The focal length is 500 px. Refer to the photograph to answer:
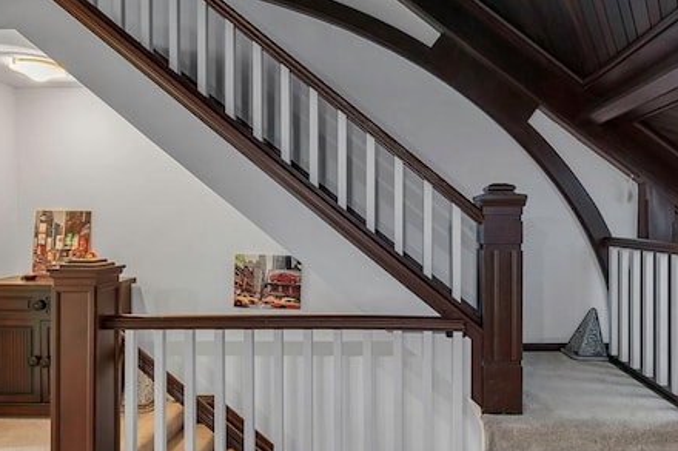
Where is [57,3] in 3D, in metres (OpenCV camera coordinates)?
(-1.46, -1.16, 2.80)

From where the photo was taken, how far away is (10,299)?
365cm

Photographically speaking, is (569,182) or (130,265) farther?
(130,265)

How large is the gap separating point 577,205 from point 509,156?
59 centimetres

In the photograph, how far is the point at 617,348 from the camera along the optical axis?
319 cm

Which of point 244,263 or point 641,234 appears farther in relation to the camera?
point 244,263

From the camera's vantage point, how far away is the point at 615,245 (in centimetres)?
325

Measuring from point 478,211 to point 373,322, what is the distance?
2.44 ft

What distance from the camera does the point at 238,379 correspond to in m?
3.86

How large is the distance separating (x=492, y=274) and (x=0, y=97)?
3.74 meters

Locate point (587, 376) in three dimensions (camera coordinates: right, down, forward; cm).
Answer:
(149, 91, 289)

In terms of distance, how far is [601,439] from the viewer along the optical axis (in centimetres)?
221

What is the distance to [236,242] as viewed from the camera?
13.0ft

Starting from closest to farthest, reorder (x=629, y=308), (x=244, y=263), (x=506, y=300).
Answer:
(x=506, y=300), (x=629, y=308), (x=244, y=263)

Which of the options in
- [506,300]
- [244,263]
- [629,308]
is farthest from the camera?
[244,263]

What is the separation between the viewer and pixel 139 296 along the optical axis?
4031mm

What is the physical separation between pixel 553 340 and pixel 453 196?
1.68 meters

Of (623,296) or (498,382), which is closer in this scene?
(498,382)

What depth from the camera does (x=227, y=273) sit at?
3.97 meters

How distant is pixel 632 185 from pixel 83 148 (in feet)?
13.4

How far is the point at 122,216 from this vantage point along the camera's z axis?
4060mm

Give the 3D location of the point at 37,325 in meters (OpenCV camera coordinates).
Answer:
(-2.04, 0.69, 3.66)

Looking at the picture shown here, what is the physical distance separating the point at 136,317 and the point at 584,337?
274cm
